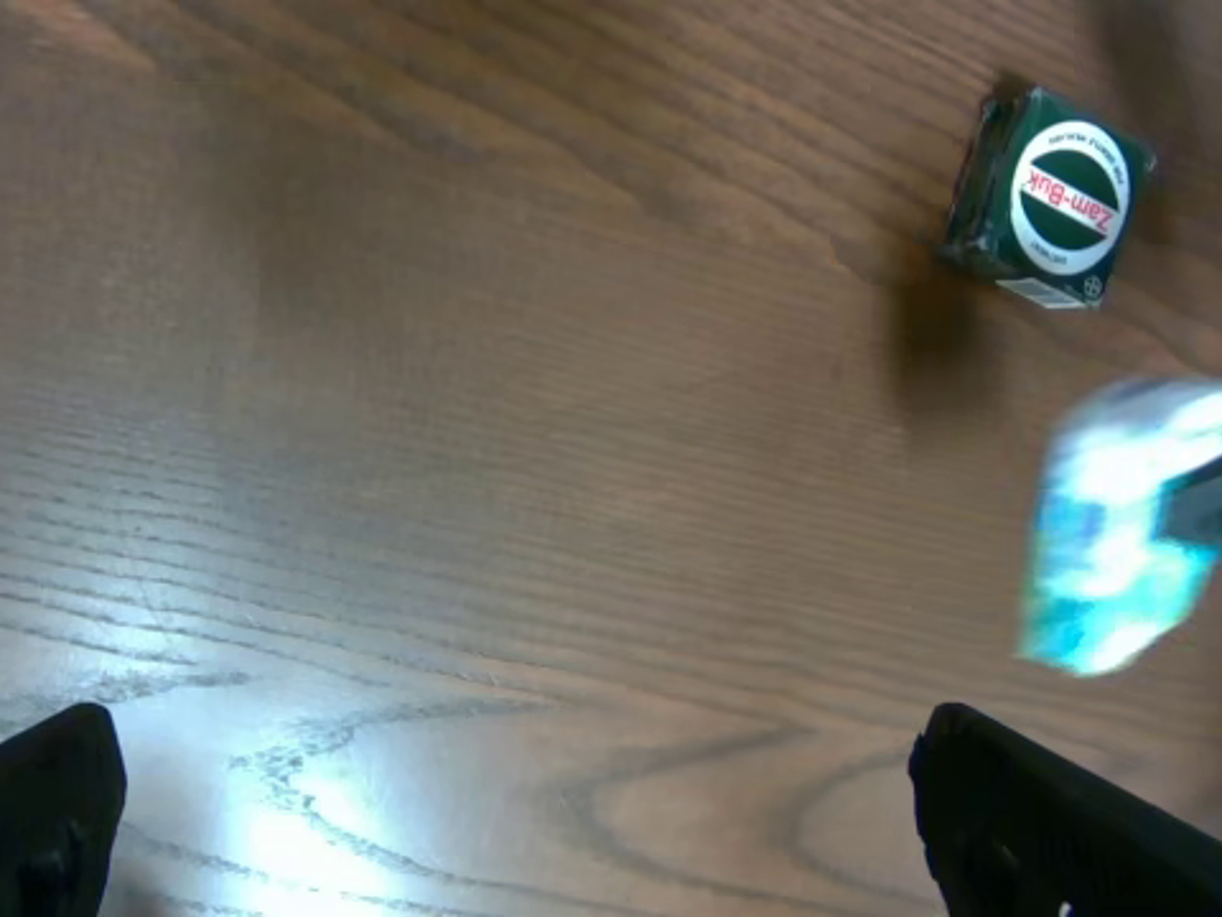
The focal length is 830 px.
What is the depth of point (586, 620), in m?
0.307
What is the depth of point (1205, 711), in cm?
40.1
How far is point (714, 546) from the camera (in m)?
0.317
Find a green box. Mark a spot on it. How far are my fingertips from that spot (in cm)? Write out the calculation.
Where the fingertips would meet: at (502, 754), depth ≈ 9.5 cm
Green box: at (1055, 174), depth ≈ 30.6 cm
Forward = object depth - fingertip depth = 30.6 - 9.5 = 21.1 cm
Right of the fingertips ≈ 20.5 cm
Down from the fingertips ≈ -14.1 cm
Total distance = sqrt(forward^2 + right^2 + down^2) = sqrt(21.1^2 + 20.5^2 + (-14.1)^2) = 32.6 cm
